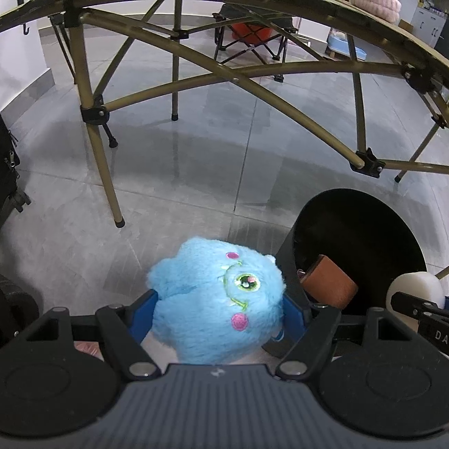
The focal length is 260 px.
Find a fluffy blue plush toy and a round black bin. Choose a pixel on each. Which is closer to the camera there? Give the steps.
Fluffy blue plush toy: pixel (217, 297), depth ~ 12.1 cm
Round black bin: pixel (359, 249), depth ~ 39.1 cm
Comparison: 12.1 < 39.1
Answer: fluffy blue plush toy
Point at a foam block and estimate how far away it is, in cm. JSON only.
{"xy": [416, 287], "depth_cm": 17.9}
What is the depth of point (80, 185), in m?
0.607
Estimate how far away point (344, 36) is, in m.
1.281
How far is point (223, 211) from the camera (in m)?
0.611
